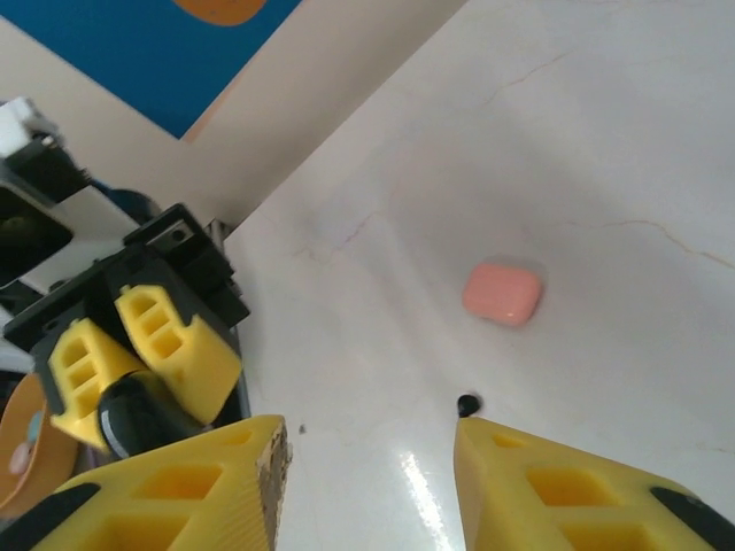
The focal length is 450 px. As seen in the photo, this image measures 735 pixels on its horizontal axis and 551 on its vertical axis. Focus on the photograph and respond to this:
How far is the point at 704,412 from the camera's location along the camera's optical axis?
25.7cm

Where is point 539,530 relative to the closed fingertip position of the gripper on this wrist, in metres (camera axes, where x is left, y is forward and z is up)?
(-0.020, -0.040, 0.003)

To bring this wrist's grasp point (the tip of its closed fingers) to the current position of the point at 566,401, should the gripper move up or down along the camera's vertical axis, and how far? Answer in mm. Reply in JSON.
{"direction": "down", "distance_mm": 52}

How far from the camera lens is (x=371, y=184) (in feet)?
1.753

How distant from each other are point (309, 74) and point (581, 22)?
0.359m

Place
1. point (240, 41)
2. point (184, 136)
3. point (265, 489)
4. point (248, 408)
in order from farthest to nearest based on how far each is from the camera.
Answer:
point (184, 136), point (240, 41), point (248, 408), point (265, 489)

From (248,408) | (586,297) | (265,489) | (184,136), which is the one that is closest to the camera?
(265,489)

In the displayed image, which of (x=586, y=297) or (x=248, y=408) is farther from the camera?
(x=248, y=408)

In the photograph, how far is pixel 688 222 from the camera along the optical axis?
0.998 ft

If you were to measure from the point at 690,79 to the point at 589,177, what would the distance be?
10.2cm

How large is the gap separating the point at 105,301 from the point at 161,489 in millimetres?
158

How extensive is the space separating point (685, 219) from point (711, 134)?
7.0 centimetres

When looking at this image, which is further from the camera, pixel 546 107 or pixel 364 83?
pixel 364 83

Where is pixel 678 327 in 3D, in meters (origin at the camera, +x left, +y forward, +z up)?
(-0.198, 0.282, -0.033)

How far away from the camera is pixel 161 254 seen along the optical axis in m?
0.217

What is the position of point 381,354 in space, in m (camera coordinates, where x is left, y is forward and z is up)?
(-0.015, 0.418, -0.073)

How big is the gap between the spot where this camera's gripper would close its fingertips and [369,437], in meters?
0.313

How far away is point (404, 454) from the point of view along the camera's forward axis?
1.186ft

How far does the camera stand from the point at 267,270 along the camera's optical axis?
593mm

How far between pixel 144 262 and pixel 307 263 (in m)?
0.353

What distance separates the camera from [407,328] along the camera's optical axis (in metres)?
0.413

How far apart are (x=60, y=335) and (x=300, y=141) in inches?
22.70

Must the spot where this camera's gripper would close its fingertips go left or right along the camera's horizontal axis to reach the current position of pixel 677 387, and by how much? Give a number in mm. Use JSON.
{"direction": "right", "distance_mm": 187}

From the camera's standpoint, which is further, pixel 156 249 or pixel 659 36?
pixel 659 36

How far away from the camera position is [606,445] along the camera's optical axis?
279 mm

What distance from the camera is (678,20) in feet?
1.232

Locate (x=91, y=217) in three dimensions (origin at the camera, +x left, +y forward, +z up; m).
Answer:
(0.123, 0.200, 0.026)
